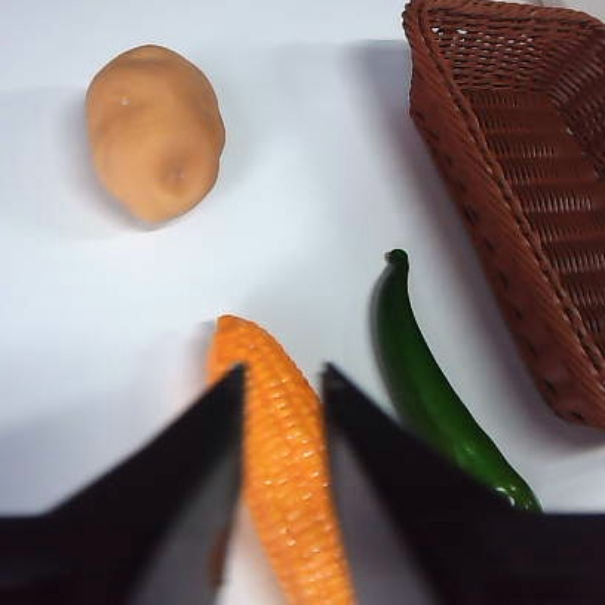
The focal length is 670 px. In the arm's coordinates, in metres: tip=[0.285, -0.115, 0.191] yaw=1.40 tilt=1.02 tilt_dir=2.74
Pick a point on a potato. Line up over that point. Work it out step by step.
Potato: pixel (154, 132)
Going straight down, the gripper lands at: (133, 563)
Error right in the picture: about -0.023 m (as if seen from straight overhead; perspective puts the point's pixel right of the landing spot)
Error up in the picture: about 0.162 m
Picture right, in the arm's axes = (cos(yaw), sin(yaw)) = (cos(1.40), sin(1.40)) = (0.170, 0.985)
Picture up, in the arm's axes = (-sin(yaw), cos(yaw)) = (-0.985, 0.170)
Move = error right * picture right + error up * picture up = -0.023 * (0.170, 0.985) + 0.162 * (-0.985, 0.170) = (-0.163, 0.005) m
Goal = tip + move = (0.285, -0.115) + (-0.163, 0.005) = (0.122, -0.110) m
Distance to move = sqrt((-0.163)^2 + 0.005^2) = 0.163 m
Lined up before the move (within 0.02 m)? 0.163 >= 0.02, so no
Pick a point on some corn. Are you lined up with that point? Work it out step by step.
Corn: pixel (282, 472)
Going straight down, the gripper lands at: (133, 563)
Error right in the picture: about 0.042 m
Error up in the picture: about 0.022 m
Picture right, in the arm's axes = (cos(yaw), sin(yaw)) = (cos(1.40), sin(1.40)) = (0.170, 0.985)
Picture up, in the arm's axes = (-sin(yaw), cos(yaw)) = (-0.985, 0.170)
Move = error right * picture right + error up * picture up = 0.042 * (0.170, 0.985) + 0.022 * (-0.985, 0.170) = (-0.015, 0.045) m
Goal = tip + move = (0.285, -0.115) + (-0.015, 0.045) = (0.270, -0.070) m
Distance to move = sqrt((-0.015)^2 + 0.045^2) = 0.047 m
Lined up (within 0.02 m)? 0.047 >= 0.02, so no
